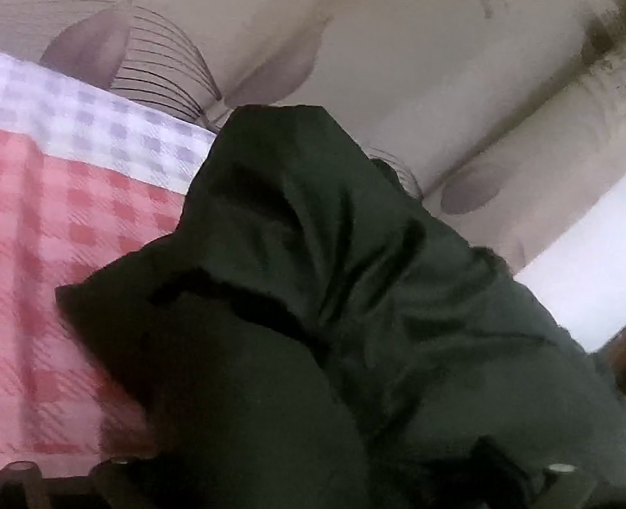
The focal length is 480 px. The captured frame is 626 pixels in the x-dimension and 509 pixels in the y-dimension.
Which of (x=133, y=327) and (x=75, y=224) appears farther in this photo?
(x=75, y=224)

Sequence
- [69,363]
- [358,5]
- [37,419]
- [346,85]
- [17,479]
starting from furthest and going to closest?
1. [346,85]
2. [358,5]
3. [69,363]
4. [37,419]
5. [17,479]

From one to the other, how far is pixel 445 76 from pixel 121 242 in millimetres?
293

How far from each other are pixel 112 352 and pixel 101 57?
0.254 m

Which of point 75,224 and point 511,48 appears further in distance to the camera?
point 511,48

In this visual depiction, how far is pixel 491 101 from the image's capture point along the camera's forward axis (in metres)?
0.414

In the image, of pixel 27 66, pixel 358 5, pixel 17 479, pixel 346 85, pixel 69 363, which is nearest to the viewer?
pixel 17 479

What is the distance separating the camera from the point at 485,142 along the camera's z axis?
455 millimetres

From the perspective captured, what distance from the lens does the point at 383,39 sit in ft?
1.062

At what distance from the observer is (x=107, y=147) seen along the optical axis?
25.6 cm

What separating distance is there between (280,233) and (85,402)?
0.260 ft

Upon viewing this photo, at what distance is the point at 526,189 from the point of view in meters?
0.489

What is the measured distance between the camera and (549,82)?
415 millimetres

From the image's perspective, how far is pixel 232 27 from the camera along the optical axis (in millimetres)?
314

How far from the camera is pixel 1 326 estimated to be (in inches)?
4.95

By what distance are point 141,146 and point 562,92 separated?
0.389 meters

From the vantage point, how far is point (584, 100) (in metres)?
0.406

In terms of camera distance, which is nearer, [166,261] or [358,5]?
[166,261]

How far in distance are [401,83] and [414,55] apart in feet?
0.090

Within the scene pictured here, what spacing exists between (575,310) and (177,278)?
0.907 meters

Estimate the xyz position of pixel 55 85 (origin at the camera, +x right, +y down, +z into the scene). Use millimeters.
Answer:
(-166, -115, 263)

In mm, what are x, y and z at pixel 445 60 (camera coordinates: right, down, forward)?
(104, -161, 356)

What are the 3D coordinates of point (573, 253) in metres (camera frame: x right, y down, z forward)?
(0.415, -0.014, 0.685)
